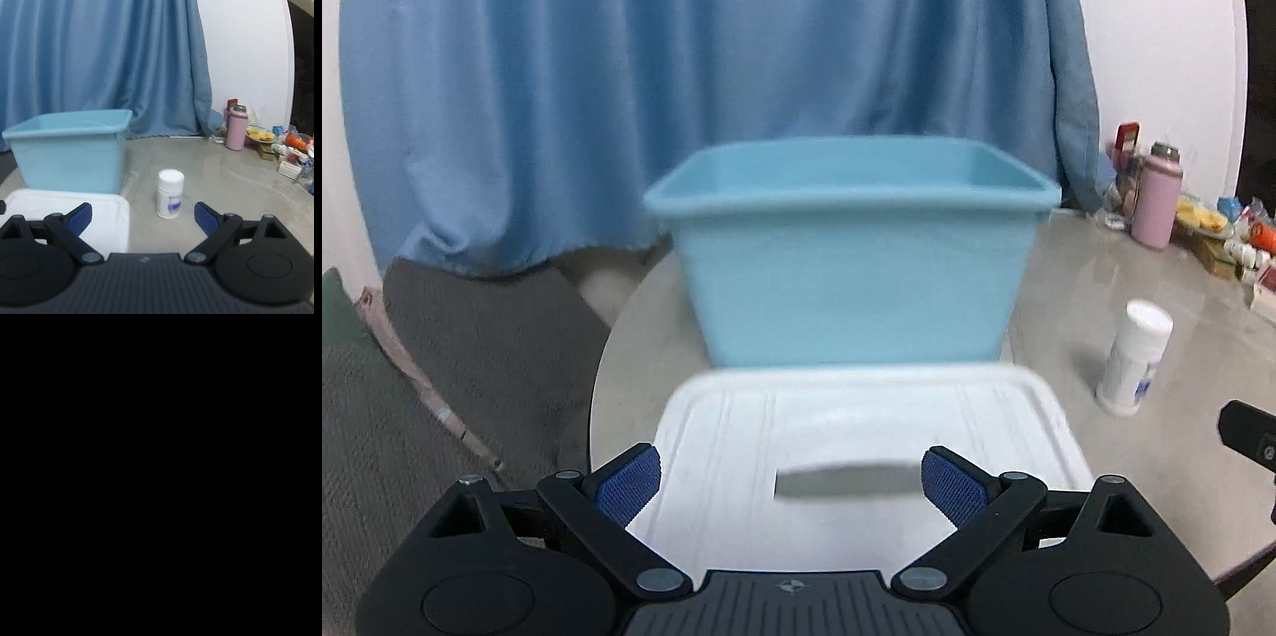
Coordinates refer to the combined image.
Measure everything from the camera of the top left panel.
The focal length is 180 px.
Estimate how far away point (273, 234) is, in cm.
6.9
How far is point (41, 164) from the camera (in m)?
0.367
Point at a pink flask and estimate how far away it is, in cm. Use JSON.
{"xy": [237, 130], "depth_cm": 66.2}
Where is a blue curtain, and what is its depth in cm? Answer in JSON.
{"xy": [73, 60], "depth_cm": 68.9}
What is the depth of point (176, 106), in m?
0.809
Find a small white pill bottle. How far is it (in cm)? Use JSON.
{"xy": [170, 194], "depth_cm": 31.9}
